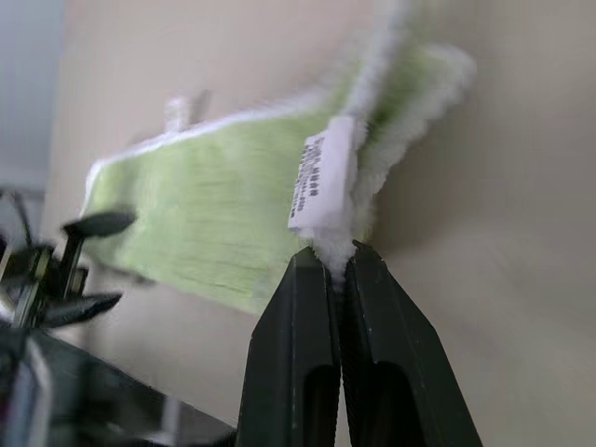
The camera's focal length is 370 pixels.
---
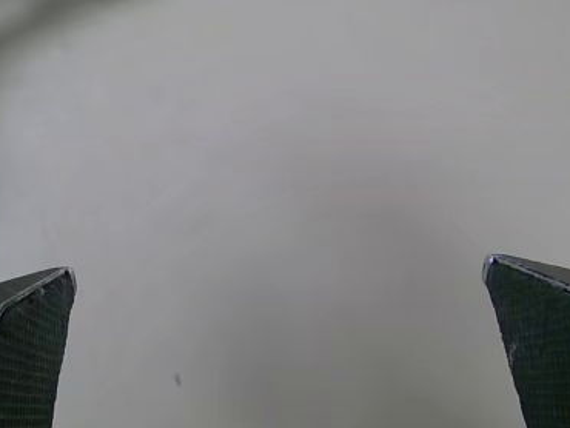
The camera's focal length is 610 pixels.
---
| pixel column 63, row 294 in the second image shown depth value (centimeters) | 9.6 |
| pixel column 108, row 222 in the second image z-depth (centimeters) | 27.2 |
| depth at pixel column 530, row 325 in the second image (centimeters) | 9.2 |
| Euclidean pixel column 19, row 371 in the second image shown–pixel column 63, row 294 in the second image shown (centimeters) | 2.3 |
